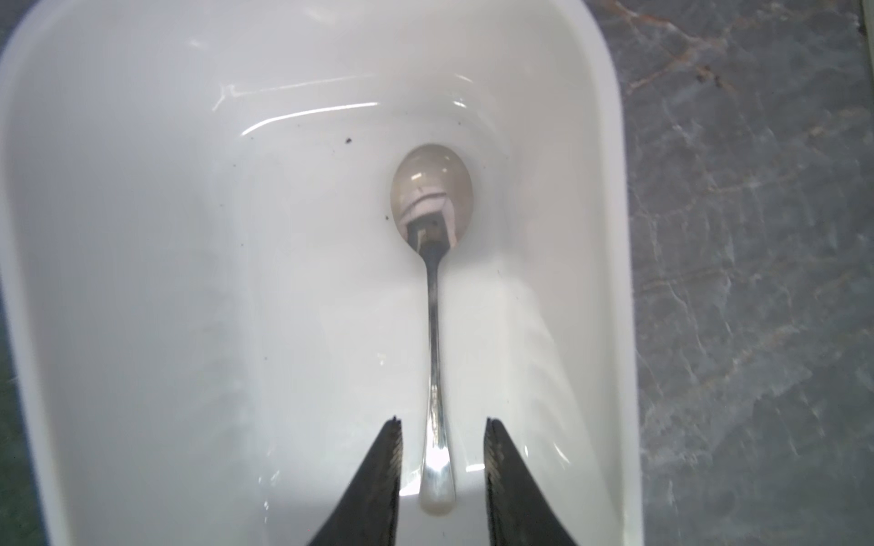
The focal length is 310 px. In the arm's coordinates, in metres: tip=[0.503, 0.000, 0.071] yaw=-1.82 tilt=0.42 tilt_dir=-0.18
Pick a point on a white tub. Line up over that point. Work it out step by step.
White tub: at (214, 275)
Where the gripper would land: (442, 371)
Offset right in the picture: about -0.100 m
Offset up in the picture: about 0.044 m
Picture right, in the arm's axes = (cos(yaw), sin(yaw)) = (cos(-1.82), sin(-1.82)) = (-0.247, -0.969)
Picture up, in the arm's axes = (-sin(yaw), cos(yaw)) = (0.969, -0.247)
Move = offset right * picture right + offset up * picture up = -0.100 * (-0.247, -0.969) + 0.044 * (0.969, -0.247) = (0.067, 0.086) m
Goal = tip + move = (0.503, 0.000) + (0.067, 0.086) = (0.570, 0.086) m
Distance to move = sqrt(0.067^2 + 0.086^2) = 0.109 m
Lined up before moving (within 0.02 m)? 0.109 >= 0.02, so no
